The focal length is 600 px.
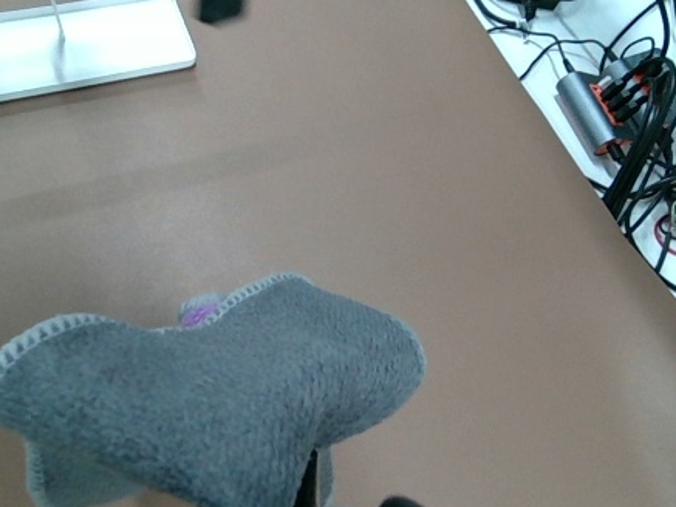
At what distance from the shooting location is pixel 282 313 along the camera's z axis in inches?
6.44

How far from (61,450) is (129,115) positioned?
1.567 ft

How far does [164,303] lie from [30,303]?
0.102 m

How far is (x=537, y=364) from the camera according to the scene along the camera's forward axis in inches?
19.33

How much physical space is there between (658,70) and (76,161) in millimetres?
580

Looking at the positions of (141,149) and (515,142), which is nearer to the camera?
(141,149)

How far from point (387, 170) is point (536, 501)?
30.6 centimetres

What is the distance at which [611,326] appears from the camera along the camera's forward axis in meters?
0.517

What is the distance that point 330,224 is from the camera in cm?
53.0

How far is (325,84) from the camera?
61.0 cm

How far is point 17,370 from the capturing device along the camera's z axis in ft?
0.419

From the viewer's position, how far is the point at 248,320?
0.523ft

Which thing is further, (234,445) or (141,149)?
(141,149)

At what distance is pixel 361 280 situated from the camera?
507mm

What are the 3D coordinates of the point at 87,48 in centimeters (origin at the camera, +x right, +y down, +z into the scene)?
(-24.1, -19.7, 56.6)

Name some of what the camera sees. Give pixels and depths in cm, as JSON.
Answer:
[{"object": "towel", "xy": [206, 390], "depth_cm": 13.3}]

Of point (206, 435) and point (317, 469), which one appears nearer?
point (206, 435)

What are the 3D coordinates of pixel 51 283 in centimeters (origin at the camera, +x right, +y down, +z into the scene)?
(-22.6, 2.4, 46.3)
